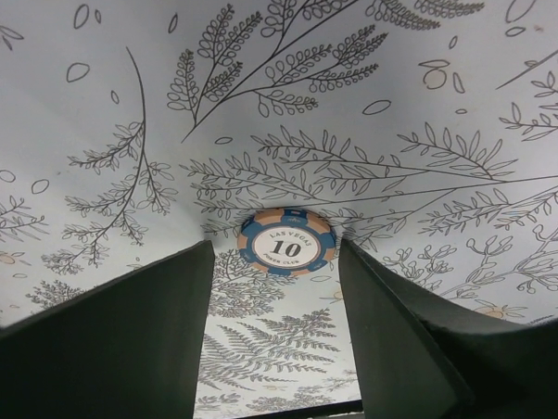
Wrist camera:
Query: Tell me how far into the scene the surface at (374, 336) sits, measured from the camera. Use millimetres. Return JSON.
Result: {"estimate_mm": 95}
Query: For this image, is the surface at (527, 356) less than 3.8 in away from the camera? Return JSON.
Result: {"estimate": true}
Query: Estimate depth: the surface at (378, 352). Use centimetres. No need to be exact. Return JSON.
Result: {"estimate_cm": 9}
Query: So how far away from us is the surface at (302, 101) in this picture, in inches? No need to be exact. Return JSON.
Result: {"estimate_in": 4}
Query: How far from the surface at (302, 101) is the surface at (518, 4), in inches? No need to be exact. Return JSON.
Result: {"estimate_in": 2}
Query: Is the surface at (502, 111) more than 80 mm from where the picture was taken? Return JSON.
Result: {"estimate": true}
